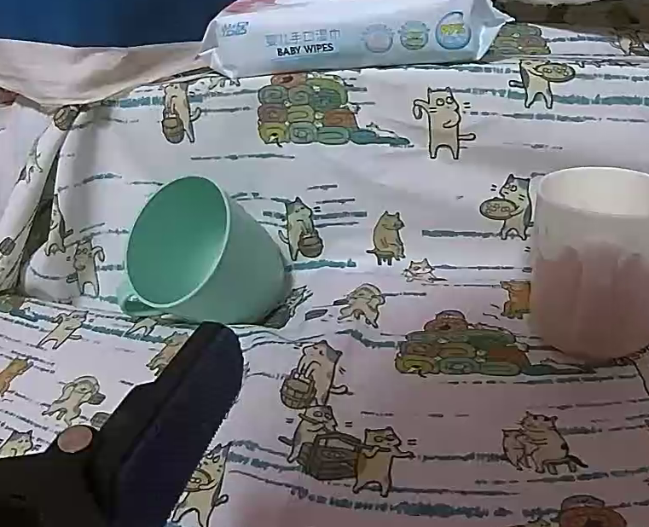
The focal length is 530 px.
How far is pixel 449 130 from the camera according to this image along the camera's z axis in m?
0.34

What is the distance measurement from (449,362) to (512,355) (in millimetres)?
37

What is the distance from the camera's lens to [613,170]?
0.28m

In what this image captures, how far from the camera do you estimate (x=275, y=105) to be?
0.36 metres

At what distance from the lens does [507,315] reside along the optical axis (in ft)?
1.04

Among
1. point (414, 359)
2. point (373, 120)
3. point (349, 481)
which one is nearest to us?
point (349, 481)

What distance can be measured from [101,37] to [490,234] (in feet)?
1.10

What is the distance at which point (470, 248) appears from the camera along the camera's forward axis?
37.5 centimetres

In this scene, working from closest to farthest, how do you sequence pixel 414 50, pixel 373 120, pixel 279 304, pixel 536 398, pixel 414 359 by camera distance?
pixel 536 398 → pixel 414 359 → pixel 414 50 → pixel 373 120 → pixel 279 304

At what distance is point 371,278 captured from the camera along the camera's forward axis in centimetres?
37.4

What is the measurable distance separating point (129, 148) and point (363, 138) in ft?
0.63

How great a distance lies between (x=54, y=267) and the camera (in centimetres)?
40.6

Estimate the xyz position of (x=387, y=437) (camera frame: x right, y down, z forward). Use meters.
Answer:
(0.027, 0.084, 0.242)

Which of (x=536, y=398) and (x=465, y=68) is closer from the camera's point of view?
(x=536, y=398)

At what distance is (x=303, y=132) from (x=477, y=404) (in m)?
0.22

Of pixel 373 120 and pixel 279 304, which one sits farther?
pixel 279 304

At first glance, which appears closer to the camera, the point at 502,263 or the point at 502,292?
the point at 502,292

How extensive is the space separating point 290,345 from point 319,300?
2.50 inches

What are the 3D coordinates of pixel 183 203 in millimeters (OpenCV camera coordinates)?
(-99, -38, 356)

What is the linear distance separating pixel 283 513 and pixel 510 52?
371 millimetres

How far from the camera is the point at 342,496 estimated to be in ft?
0.69

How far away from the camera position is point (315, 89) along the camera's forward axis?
1.145ft

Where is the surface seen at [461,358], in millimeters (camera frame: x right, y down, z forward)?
(75, 55, 288)
